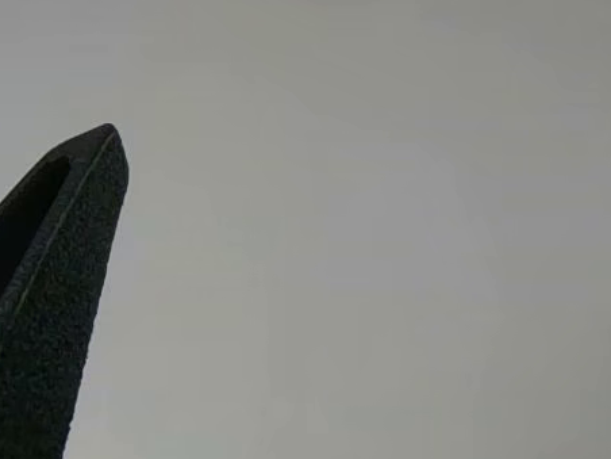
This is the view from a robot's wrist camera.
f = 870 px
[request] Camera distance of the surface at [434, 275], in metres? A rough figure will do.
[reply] 0.34 metres
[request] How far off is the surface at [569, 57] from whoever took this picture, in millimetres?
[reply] 432 millimetres
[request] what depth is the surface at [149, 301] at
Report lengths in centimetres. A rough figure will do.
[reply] 33 centimetres
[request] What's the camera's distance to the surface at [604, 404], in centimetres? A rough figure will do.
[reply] 30 centimetres
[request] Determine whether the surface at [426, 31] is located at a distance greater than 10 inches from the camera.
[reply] yes
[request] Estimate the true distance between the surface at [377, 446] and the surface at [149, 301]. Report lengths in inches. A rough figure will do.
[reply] 4 inches
